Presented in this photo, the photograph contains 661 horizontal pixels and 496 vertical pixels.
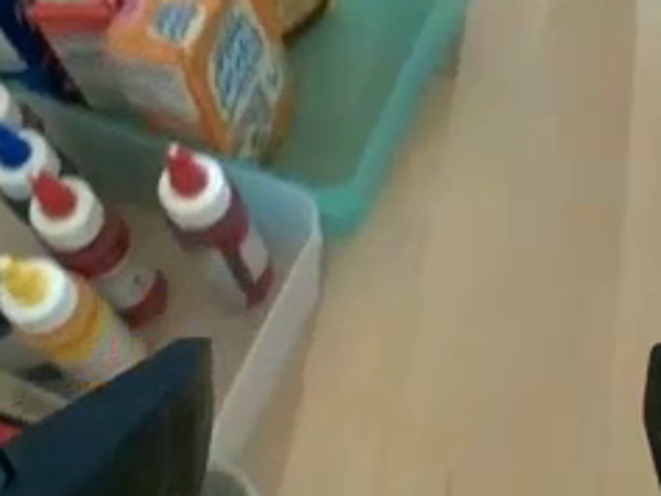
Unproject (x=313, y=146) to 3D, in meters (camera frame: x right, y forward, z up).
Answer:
(-0.009, 0.485, 0.055)

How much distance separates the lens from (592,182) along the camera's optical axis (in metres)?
0.46

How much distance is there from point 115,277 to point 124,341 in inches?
1.19

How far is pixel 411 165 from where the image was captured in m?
0.47

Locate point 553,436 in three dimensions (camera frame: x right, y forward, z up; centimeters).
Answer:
(10.0, 40.4, -8.4)

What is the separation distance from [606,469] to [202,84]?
24.2cm

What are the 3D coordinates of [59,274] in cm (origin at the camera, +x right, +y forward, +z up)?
(-10.8, 36.1, -1.0)

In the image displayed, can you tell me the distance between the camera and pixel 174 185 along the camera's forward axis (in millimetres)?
364

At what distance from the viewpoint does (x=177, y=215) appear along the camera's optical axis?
1.209ft

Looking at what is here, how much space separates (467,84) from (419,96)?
0.03m

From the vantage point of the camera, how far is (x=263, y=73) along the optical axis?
0.44 metres

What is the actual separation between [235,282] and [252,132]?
7.9cm

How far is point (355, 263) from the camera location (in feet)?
1.49

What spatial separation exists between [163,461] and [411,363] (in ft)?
1.14

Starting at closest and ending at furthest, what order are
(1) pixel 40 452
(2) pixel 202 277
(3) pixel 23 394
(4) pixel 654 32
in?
(1) pixel 40 452, (3) pixel 23 394, (2) pixel 202 277, (4) pixel 654 32

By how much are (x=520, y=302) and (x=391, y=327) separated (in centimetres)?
6.3

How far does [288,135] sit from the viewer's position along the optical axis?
491 millimetres

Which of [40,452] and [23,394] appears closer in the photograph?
[40,452]

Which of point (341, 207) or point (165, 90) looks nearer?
point (165, 90)

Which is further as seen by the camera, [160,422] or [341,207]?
[341,207]

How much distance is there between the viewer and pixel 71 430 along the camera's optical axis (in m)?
0.08

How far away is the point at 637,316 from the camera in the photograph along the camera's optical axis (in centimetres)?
42.3

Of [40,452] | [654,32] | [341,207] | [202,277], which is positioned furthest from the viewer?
[654,32]
